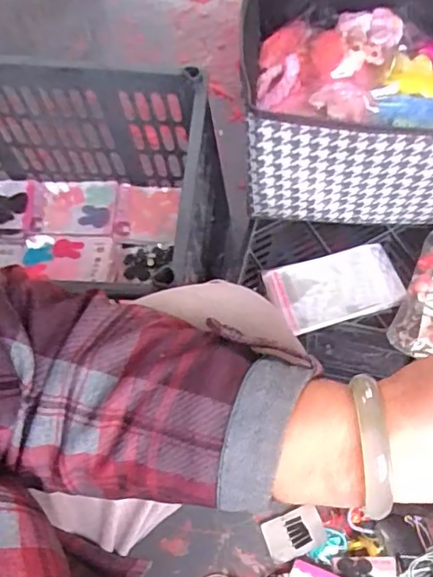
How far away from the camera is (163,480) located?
28.1 centimetres

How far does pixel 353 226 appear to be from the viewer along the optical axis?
29.57 inches

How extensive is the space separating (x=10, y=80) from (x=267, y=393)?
0.739m

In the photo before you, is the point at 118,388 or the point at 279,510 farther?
the point at 279,510

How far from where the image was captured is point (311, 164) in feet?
2.116

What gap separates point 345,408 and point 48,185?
0.873 metres

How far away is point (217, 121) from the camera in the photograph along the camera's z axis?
1.161 meters

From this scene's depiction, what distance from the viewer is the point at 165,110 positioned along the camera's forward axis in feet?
2.843

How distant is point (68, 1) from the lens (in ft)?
4.596

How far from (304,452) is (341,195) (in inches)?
19.09

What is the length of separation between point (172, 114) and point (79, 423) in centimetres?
65.8

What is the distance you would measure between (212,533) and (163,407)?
54.8 cm

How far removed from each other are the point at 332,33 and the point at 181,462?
0.672m

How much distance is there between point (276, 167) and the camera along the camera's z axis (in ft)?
2.183

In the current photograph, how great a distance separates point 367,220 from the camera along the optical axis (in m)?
0.732

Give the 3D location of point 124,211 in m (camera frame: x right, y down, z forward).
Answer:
(-0.138, -0.109, 0.962)

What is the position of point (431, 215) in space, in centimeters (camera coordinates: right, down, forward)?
(28.2, -9.2, 70.4)

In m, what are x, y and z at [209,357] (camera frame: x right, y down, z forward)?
(-0.002, 0.038, 0.285)

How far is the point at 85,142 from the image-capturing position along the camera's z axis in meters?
0.947
